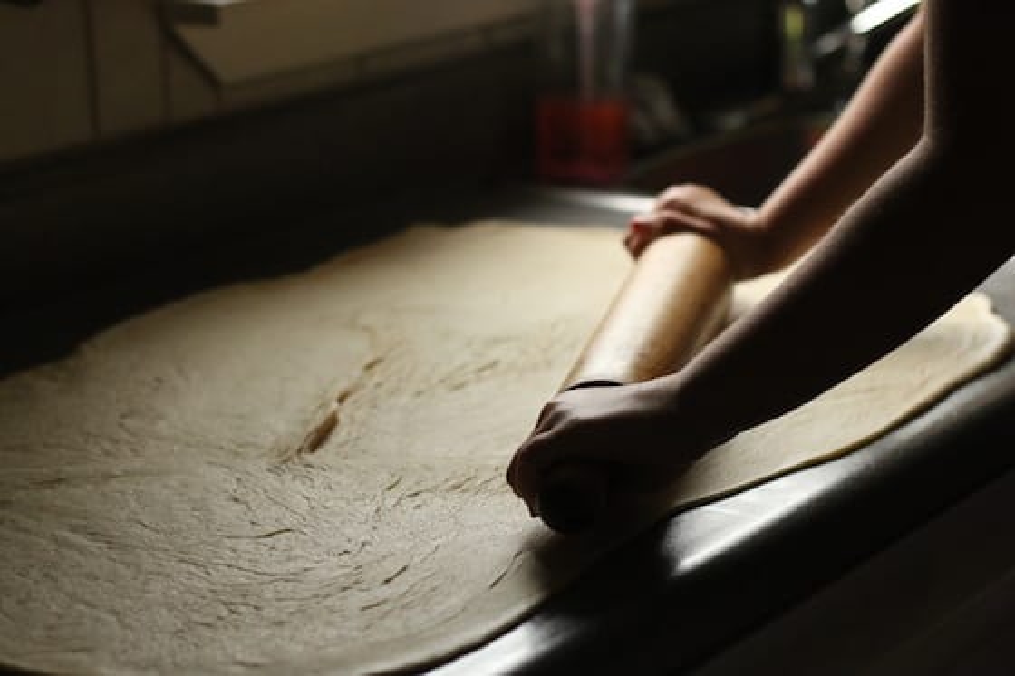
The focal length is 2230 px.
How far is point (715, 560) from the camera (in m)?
1.480
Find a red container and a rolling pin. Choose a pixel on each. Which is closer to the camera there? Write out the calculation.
Red container: pixel (580, 140), depth ≈ 240.4 cm
Rolling pin: pixel (640, 352), depth ≈ 162.3 cm
Compare the depths: 162.3 < 240.4
Answer: rolling pin
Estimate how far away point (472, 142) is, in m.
2.403
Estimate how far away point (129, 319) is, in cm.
193.6
